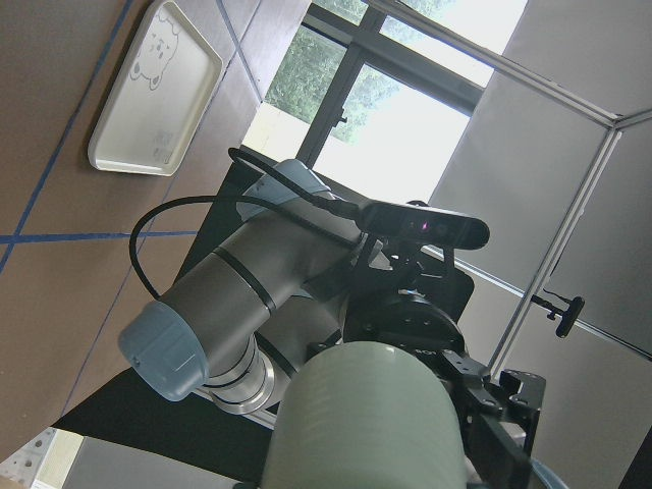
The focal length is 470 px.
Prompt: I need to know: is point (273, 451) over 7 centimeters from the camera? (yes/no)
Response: Yes.

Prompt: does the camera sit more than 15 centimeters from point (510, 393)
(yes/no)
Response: Yes.

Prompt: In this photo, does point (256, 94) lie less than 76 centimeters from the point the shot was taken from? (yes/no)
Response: No.

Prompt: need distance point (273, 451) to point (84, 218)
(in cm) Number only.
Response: 58.5

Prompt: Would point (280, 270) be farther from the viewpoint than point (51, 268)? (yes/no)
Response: No.

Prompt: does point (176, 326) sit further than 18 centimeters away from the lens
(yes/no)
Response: Yes.

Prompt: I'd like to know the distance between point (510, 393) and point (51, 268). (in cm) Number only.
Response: 56.7

